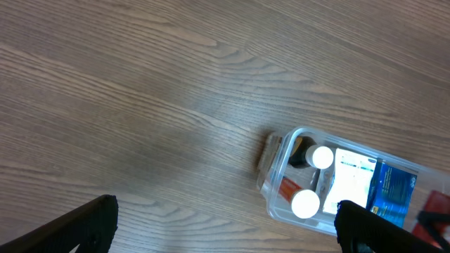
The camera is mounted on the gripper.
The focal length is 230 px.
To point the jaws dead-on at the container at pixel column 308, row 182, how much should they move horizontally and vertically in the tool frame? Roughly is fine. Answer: Right 6in, down 8in.
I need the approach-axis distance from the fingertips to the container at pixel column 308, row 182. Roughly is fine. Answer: 10in.
